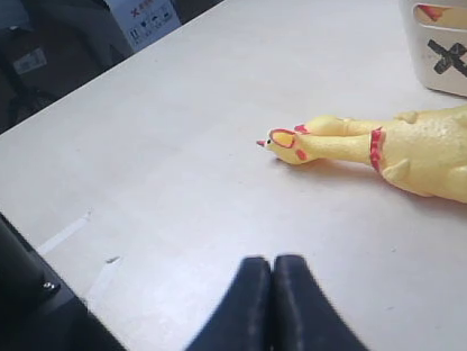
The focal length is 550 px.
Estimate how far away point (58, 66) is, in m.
2.02
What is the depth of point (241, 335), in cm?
8.4
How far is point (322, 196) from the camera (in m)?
0.58
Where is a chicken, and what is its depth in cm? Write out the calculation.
Pixel: (457, 153)
Opposite edges: (445, 109), (445, 197)
Size in the image = 197 - 109 = 88 px
True size ≈ 7.9 cm
Depth = focal length · true size / size in the image = 550 · 7.9 / 88 = 49.4 cm
